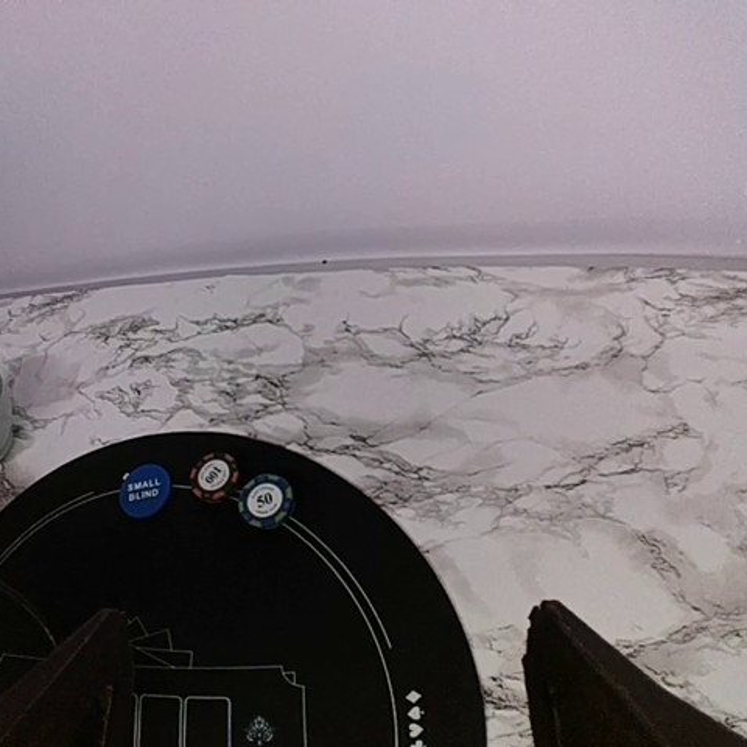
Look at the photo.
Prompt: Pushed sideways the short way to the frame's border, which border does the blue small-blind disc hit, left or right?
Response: Left.

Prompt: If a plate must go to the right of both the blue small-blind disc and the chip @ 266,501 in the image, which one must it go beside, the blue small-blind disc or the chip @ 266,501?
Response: The chip.

